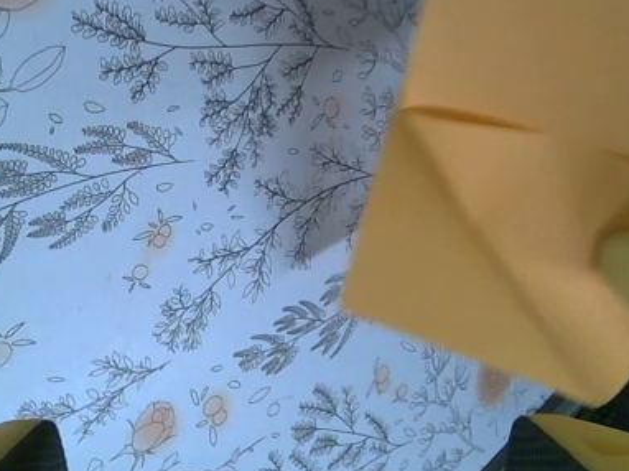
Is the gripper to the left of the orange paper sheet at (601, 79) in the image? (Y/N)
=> Y
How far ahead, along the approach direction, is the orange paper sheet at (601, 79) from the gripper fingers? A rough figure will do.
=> 10 centimeters
